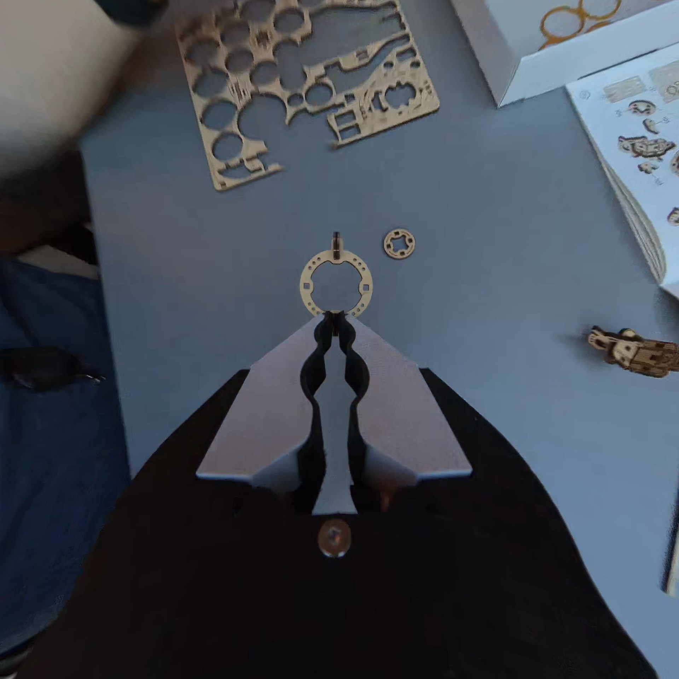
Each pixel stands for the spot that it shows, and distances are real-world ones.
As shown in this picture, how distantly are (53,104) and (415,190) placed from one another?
285 mm

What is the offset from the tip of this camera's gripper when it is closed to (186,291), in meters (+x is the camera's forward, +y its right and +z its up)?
(0.067, -0.116, 0.024)

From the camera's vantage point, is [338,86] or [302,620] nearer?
[302,620]

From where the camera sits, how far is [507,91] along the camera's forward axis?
0.636ft

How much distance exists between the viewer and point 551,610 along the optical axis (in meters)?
0.042

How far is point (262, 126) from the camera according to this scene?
0.752ft

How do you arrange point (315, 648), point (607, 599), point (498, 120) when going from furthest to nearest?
point (498, 120) > point (607, 599) > point (315, 648)

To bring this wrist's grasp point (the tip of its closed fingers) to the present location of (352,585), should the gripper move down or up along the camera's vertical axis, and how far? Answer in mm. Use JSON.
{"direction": "down", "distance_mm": 52}

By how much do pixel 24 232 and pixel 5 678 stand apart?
493mm

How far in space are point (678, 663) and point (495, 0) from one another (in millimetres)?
450

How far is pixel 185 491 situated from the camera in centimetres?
6.1

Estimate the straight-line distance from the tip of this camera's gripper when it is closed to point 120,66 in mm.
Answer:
280

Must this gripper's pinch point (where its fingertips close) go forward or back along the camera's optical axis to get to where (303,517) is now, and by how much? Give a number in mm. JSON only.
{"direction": "back", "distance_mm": 100}

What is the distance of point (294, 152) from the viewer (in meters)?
0.223

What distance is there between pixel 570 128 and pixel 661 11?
6.5 cm

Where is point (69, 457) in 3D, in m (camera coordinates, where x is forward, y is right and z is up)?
(0.206, -0.196, -0.085)

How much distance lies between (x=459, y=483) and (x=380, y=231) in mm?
182

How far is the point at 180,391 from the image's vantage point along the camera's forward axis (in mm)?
211

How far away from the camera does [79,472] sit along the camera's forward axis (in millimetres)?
211

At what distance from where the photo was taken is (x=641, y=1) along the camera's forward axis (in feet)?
0.662

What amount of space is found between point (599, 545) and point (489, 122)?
0.941 feet

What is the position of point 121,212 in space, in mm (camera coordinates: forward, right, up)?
(235, -180, 105)

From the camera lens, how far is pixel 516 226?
0.643ft

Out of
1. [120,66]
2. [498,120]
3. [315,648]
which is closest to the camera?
[315,648]

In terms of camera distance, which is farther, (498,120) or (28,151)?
(28,151)

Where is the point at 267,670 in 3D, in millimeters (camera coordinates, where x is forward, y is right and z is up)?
(37, -9, -43)

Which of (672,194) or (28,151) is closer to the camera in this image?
(672,194)
